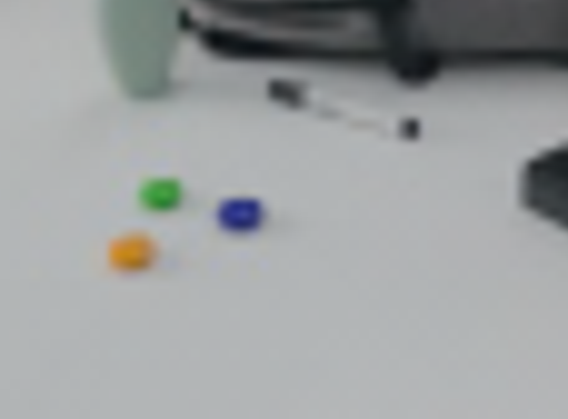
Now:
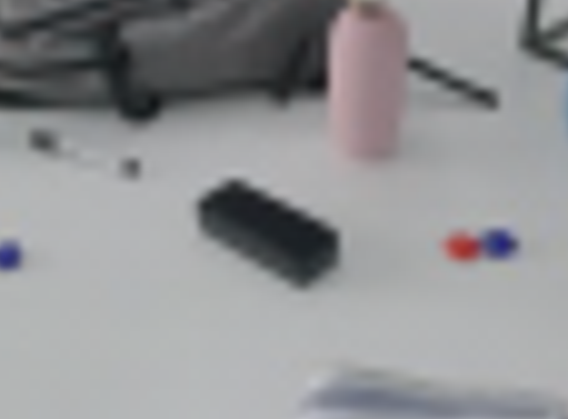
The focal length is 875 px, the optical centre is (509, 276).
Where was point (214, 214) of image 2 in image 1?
[548, 182]
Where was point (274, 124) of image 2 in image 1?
out of view
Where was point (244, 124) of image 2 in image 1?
[551, 96]
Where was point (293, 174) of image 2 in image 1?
out of view
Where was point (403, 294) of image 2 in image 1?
out of view
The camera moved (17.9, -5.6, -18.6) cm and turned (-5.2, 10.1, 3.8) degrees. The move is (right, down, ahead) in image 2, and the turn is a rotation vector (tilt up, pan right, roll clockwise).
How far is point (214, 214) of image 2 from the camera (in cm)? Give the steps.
In image 1: (548, 182)
Lens distortion: too large to triangulate
Estimated depth: about 72.4 cm
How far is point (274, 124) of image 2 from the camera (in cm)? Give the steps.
In image 1: out of view, so can't triangulate
Estimated depth: about 91.4 cm
